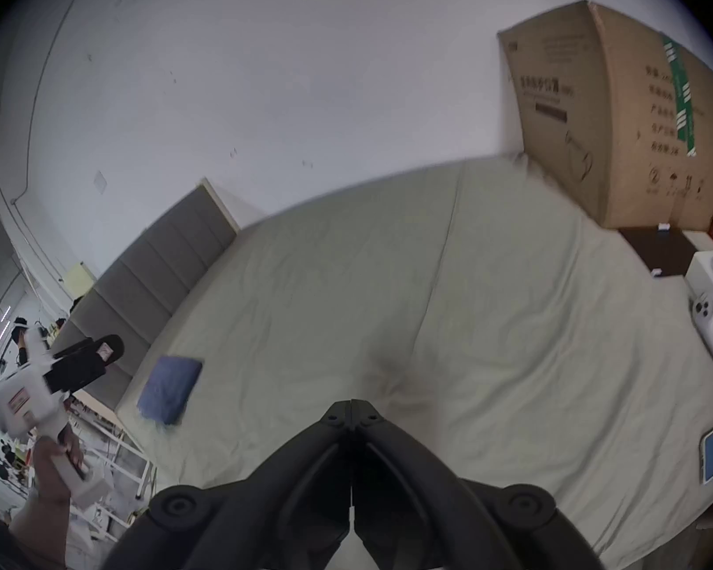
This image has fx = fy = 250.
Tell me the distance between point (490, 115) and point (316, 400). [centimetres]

From point (490, 115) to point (316, 400) it is 110.0 centimetres.

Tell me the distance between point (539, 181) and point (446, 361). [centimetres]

From point (539, 181) to point (446, 361) it is 65.1 centimetres.

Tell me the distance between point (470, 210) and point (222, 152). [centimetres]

From point (470, 210) to point (222, 152) it is 117.9 centimetres.

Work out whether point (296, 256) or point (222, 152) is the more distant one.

Checking point (296, 256) against point (222, 152), the farther from the camera turns out to be point (222, 152).

